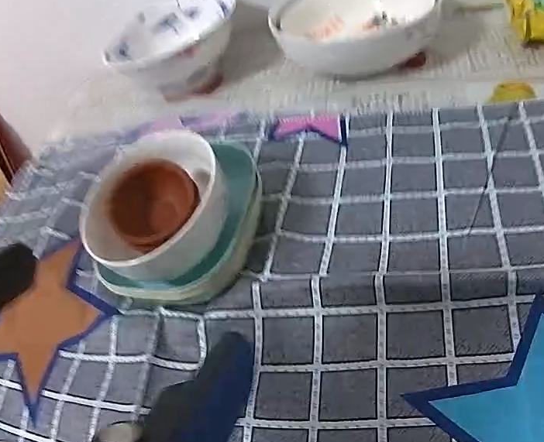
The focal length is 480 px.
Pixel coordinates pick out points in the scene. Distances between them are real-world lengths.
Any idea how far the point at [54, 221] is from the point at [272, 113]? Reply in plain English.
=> Around 25.4 centimeters.
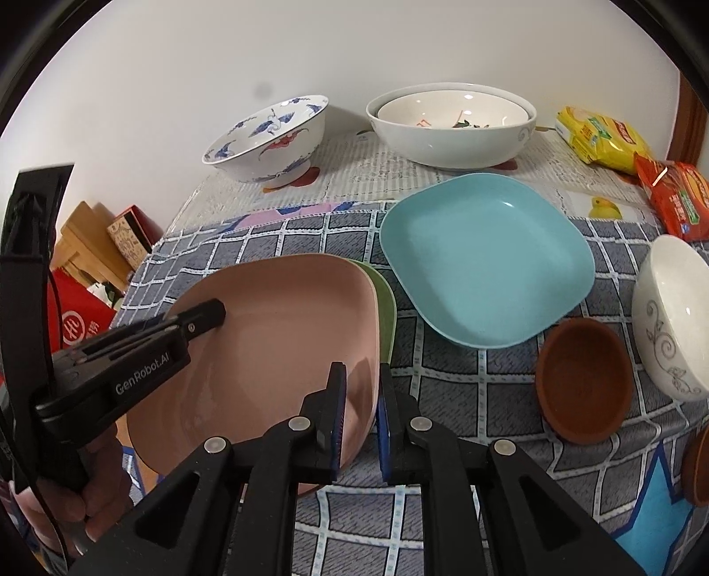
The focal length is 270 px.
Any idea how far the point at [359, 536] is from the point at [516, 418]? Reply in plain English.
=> Around 11.4 centimeters.
